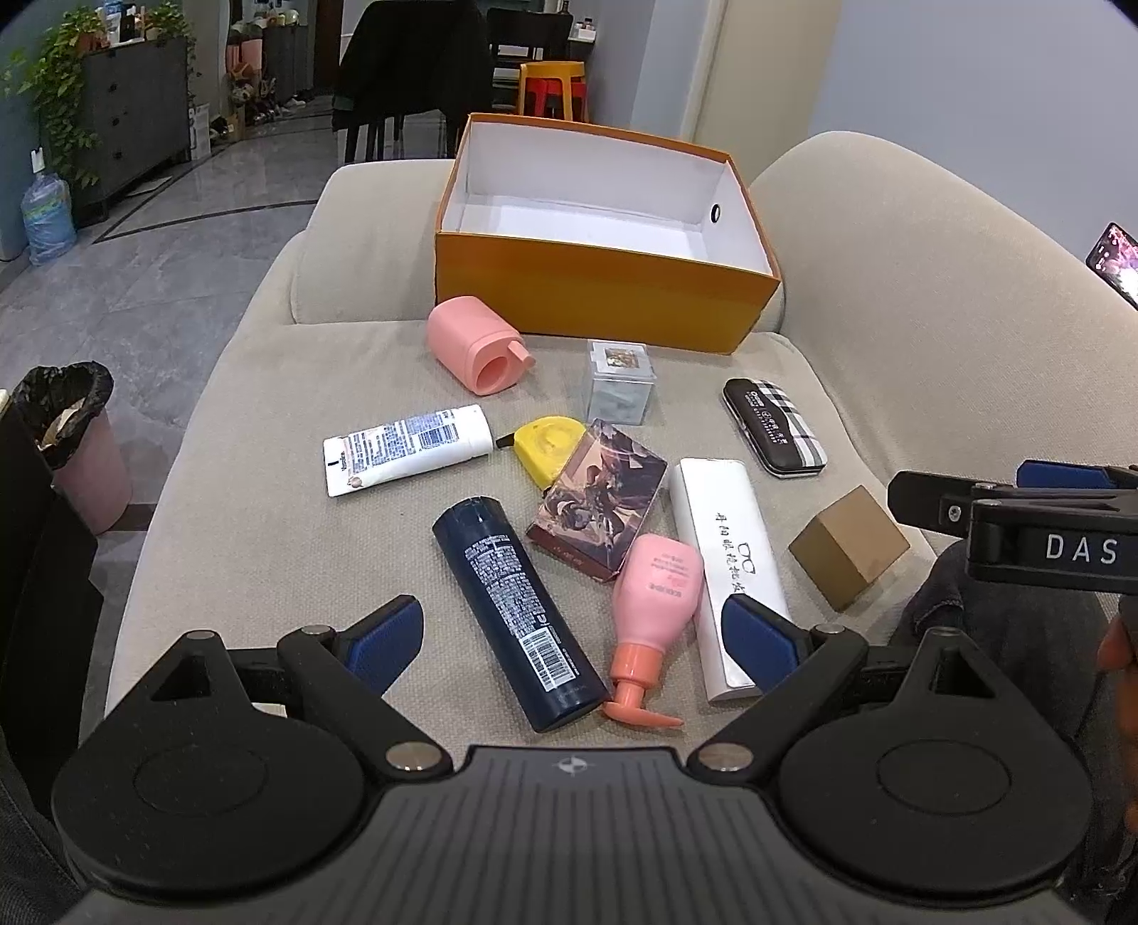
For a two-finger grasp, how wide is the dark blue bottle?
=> Around 1.6 inches across.
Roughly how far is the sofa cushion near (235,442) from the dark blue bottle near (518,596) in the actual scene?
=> Approximately 10.2 inches.
